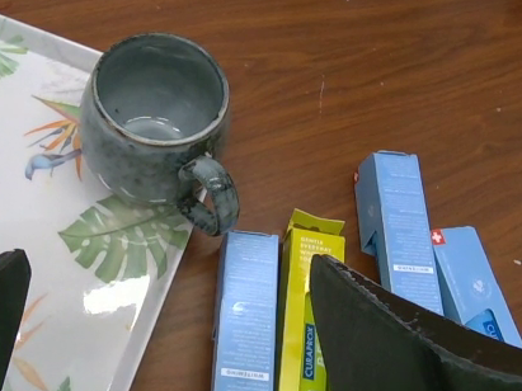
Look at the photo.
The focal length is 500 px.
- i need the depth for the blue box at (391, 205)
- 0.332 m
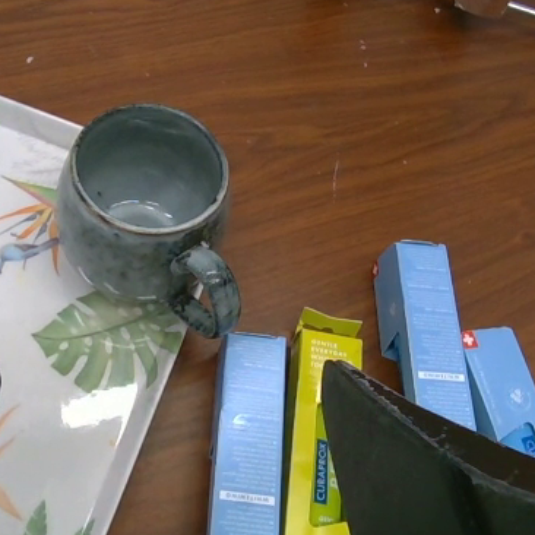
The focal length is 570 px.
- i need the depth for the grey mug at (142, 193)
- 0.360 m
